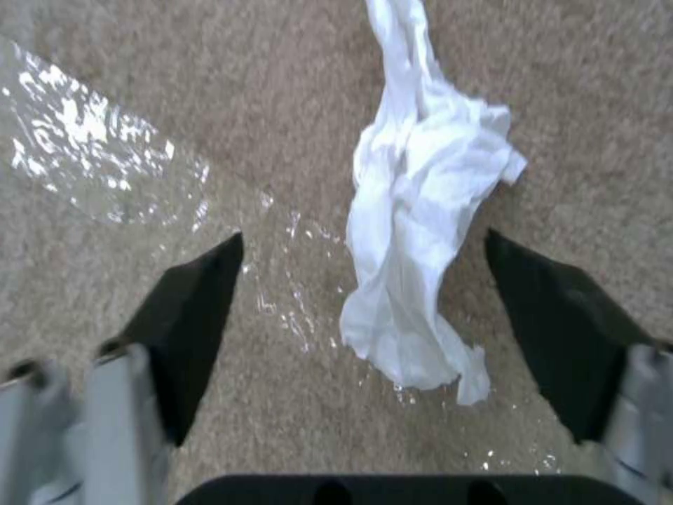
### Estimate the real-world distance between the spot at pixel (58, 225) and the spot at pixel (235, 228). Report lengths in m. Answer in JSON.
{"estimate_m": 0.073}

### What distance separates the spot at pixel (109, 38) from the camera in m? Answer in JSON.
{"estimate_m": 0.135}

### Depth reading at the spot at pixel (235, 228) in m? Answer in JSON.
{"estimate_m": 0.130}

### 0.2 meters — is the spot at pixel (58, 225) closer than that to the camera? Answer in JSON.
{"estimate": true}

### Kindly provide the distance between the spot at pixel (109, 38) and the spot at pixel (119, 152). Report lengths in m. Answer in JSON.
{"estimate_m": 0.035}

